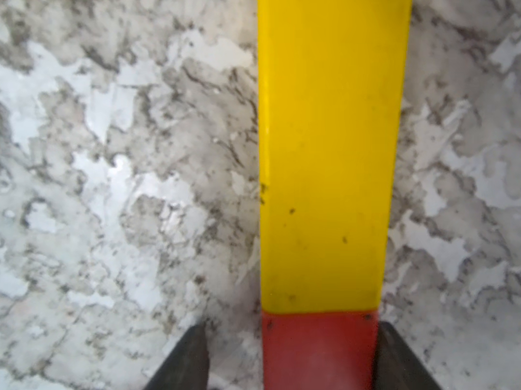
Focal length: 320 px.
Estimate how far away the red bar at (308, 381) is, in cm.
8.5
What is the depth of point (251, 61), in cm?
7.7
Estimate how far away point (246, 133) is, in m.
0.081
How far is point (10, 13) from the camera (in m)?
0.071
